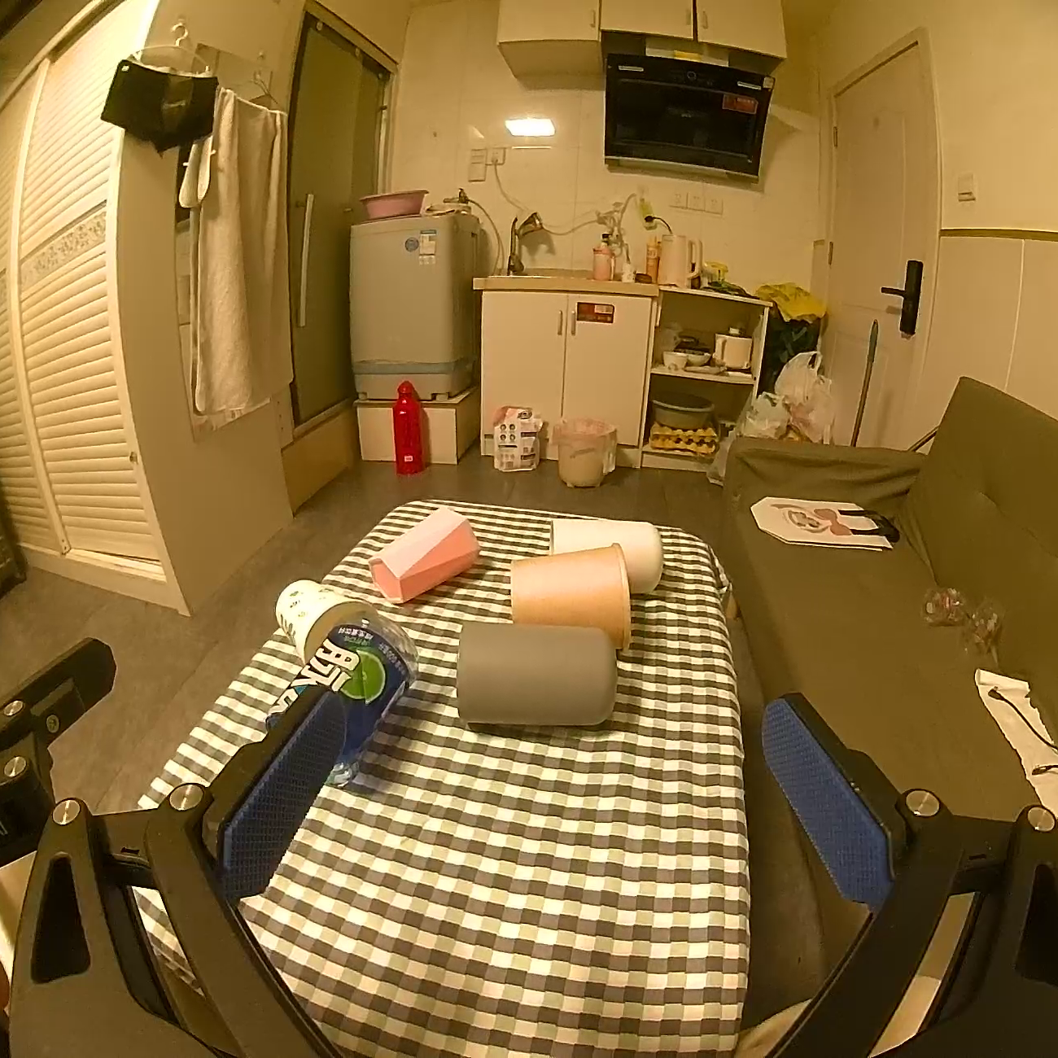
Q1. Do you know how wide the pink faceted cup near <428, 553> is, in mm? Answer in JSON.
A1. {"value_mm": 59}

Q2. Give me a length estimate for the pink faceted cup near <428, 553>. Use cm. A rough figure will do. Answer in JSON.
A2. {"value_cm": 11}

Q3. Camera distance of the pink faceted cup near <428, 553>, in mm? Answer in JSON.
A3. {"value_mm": 450}

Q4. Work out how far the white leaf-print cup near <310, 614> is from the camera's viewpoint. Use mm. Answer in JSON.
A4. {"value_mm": 333}

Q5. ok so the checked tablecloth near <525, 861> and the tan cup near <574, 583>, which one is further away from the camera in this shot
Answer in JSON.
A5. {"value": "tan cup"}

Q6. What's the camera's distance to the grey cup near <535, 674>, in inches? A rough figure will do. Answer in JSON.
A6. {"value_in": 12}

